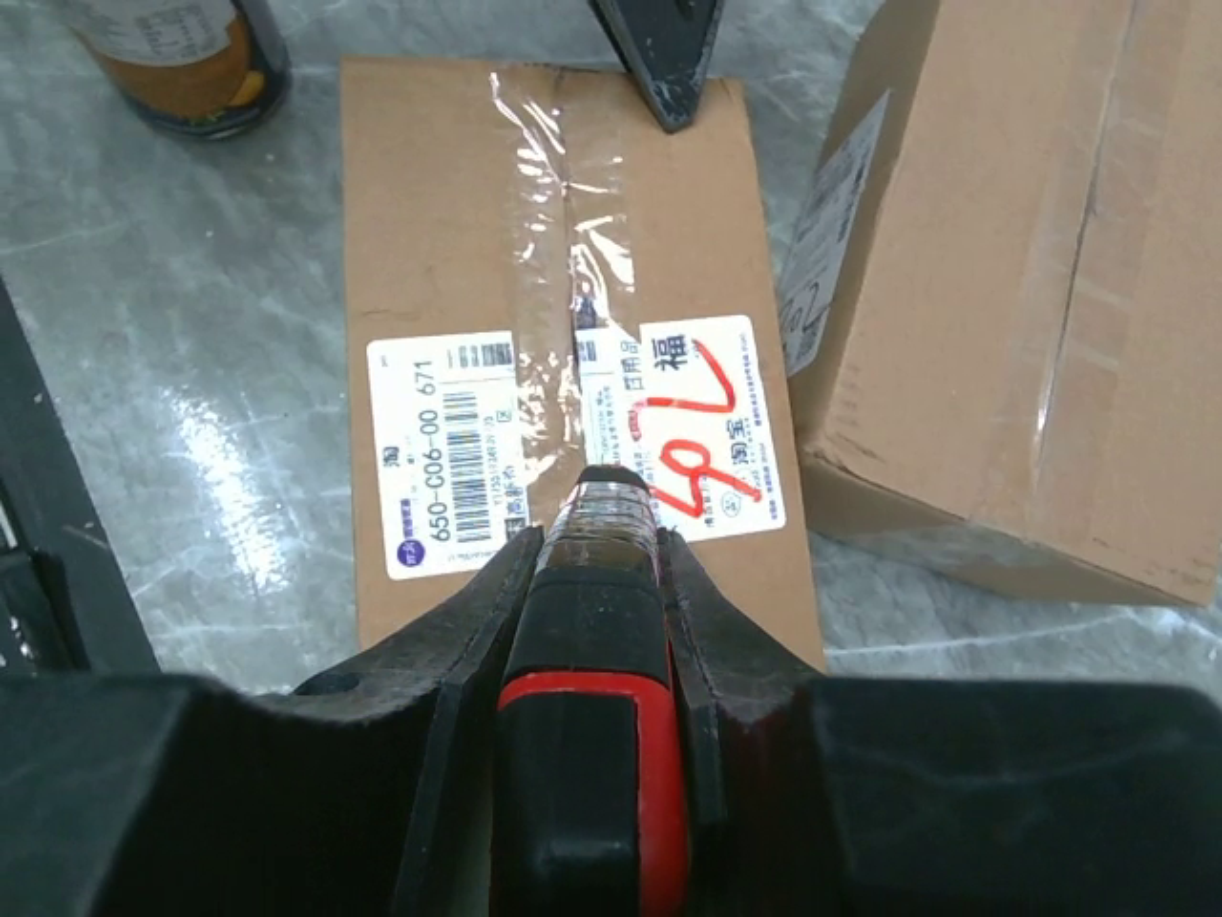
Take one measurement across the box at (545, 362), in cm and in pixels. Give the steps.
True size: about 14.4 cm
Endpoints: (351, 368), (780, 355)
Size in pixels = sqrt((780 - 351)^2 + (368 - 355)^2) = 429 px
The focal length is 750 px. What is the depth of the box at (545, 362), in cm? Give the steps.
Distance from the camera = focal length * true size / size in pixels = 750 * 14.4 / 429 = 25.2 cm
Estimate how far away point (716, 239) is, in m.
0.27
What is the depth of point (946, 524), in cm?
26.1
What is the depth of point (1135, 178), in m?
0.29
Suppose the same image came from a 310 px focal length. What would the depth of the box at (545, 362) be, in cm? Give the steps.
Distance from the camera = focal length * true size / size in pixels = 310 * 14.4 / 429 = 10.4 cm
